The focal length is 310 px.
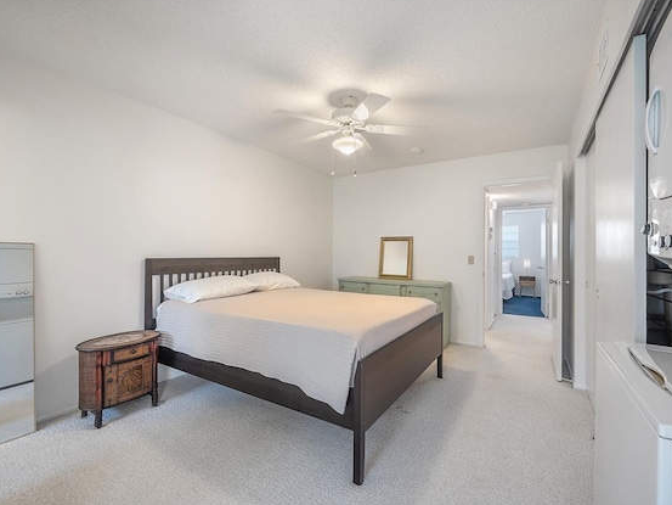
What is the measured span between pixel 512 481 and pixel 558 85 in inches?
106

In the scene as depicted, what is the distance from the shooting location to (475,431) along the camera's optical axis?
2127 mm

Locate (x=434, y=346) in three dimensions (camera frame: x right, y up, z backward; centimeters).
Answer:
(89, -84, -281)

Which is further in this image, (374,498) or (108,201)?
(108,201)

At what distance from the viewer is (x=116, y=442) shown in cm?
199

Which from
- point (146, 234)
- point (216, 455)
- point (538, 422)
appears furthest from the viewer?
point (146, 234)

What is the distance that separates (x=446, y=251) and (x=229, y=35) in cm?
355

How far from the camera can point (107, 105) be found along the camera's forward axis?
2545 mm

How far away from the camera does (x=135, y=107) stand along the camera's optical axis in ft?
8.91

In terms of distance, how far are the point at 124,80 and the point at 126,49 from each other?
0.47m

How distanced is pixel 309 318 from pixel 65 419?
1.96m

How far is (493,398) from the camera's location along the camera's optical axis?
2601 millimetres

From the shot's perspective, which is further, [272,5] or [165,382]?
[165,382]

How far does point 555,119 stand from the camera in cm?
293

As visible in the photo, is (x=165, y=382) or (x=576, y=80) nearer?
(x=576, y=80)

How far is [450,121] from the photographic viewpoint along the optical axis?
2.99 m

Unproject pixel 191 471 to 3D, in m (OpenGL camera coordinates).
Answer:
(-0.81, -1.22, -1.74)

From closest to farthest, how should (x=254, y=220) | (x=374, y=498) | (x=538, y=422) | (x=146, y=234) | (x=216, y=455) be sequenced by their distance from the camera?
(x=374, y=498) → (x=216, y=455) → (x=538, y=422) → (x=146, y=234) → (x=254, y=220)

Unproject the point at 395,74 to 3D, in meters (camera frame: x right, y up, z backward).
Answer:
(0.43, 1.27, -2.21)

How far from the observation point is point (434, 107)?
8.90 ft

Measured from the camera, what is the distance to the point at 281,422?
2247 mm

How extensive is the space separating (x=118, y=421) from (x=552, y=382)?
3.64 metres

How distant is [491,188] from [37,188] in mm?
4760
